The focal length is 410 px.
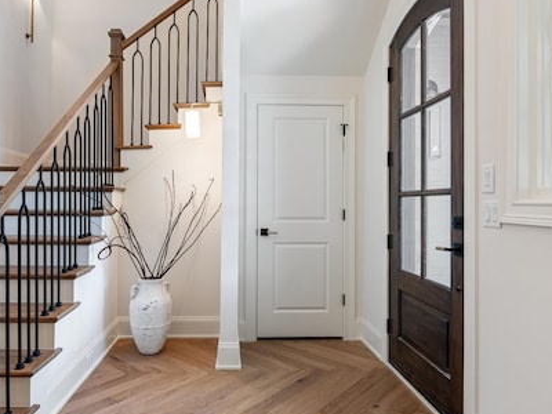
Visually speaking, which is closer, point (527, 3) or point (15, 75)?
point (527, 3)

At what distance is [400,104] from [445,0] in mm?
728

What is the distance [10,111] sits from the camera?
138 inches

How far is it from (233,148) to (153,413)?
1680 millimetres

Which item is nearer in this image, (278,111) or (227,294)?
(227,294)

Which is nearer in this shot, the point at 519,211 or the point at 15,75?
the point at 519,211

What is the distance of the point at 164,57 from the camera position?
4284 millimetres

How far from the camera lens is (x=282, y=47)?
10.3 feet

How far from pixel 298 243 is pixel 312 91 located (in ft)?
4.09

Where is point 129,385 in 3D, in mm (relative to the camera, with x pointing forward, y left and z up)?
(2457, 913, -1101)

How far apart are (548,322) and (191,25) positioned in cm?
403

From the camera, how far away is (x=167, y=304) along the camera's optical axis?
9.74 feet

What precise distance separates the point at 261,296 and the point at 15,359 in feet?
6.06

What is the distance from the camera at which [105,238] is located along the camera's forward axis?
9.51 ft

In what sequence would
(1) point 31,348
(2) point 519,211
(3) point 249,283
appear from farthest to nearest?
(3) point 249,283 > (1) point 31,348 > (2) point 519,211

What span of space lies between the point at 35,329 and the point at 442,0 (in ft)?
8.94

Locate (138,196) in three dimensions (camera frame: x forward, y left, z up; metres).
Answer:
(3.30, 1.15, 0.09)

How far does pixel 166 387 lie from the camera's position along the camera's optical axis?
2460 millimetres

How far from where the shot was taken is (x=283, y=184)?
3.34 meters

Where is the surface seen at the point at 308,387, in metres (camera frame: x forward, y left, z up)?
(2.54, -0.19, -1.10)

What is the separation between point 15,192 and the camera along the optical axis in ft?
5.46

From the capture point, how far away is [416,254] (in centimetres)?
260

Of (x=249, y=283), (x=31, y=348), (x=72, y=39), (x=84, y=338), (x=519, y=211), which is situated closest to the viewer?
(x=519, y=211)
